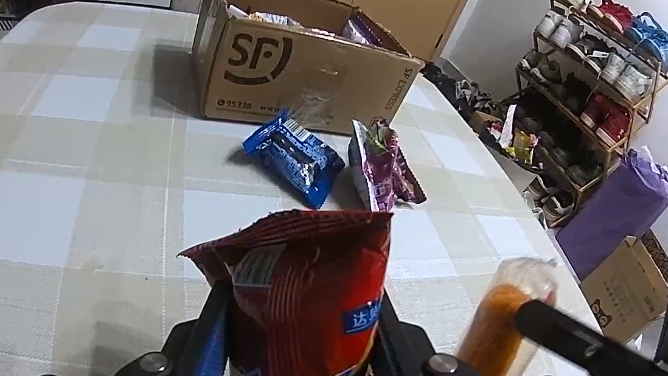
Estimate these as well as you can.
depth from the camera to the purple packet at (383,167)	30.5 centimeters
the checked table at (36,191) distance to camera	20.8 centimeters
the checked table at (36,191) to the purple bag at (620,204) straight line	177.5 centimeters
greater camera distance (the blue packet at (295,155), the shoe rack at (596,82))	The shoe rack
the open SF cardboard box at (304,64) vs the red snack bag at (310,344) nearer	The red snack bag
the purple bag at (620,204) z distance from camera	113.6 centimeters
